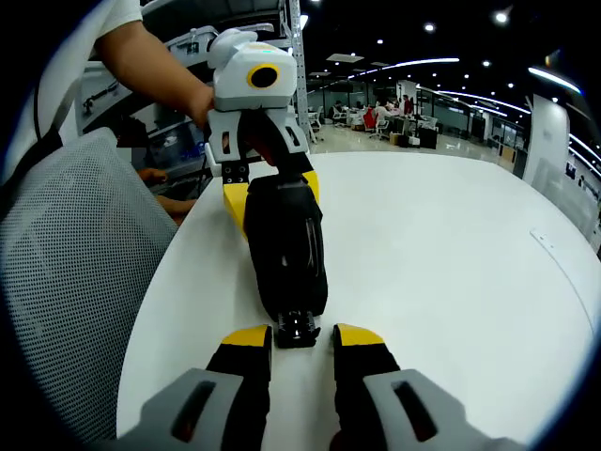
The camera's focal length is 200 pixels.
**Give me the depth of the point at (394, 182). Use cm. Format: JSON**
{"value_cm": 32.6}

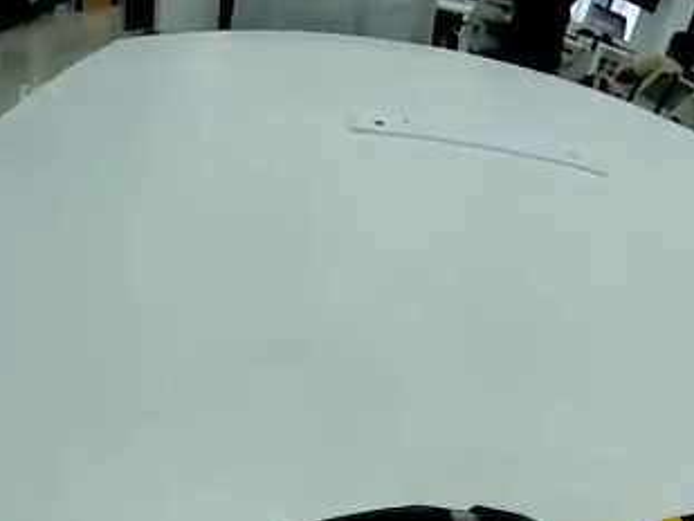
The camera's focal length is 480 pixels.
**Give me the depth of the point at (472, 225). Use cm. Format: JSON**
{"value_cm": 32.8}

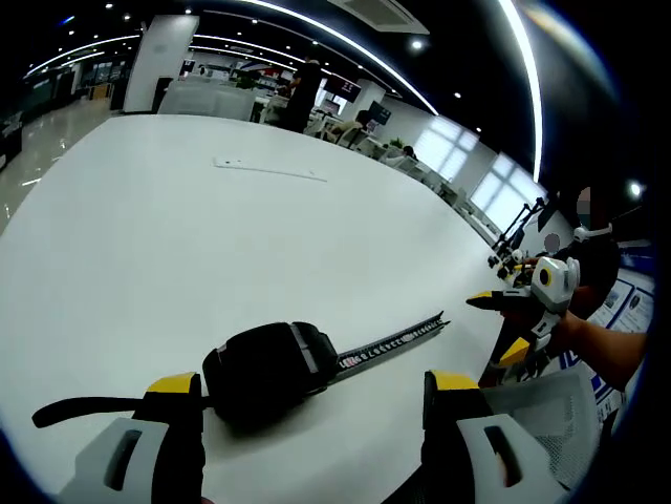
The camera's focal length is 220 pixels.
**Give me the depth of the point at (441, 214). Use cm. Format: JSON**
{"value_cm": 106.0}

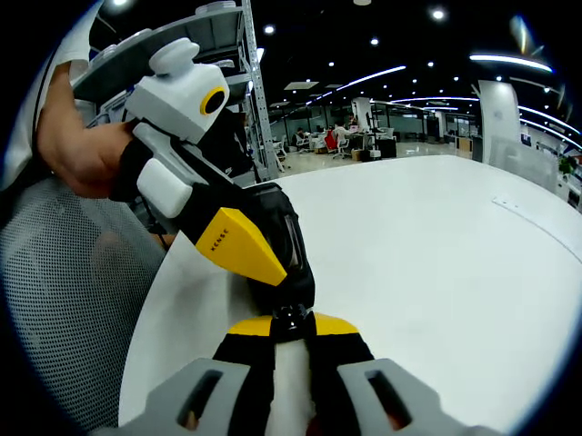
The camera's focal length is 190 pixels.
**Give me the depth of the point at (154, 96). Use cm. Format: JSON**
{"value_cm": 8.0}

